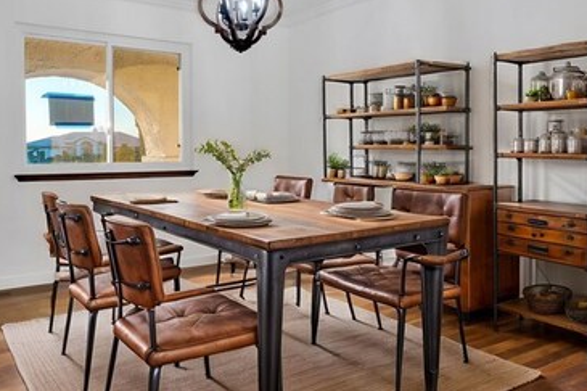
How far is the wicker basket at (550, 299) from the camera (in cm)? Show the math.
Edges: (522, 295), (572, 295)
Actual span ≈ 31.5 cm
Span in the image = 572 - 522 = 50 px
Focal length ≈ 540 px
Depth = focal length * actual span / span in the image = 540 * 31.5 / 50 = 340.2 cm
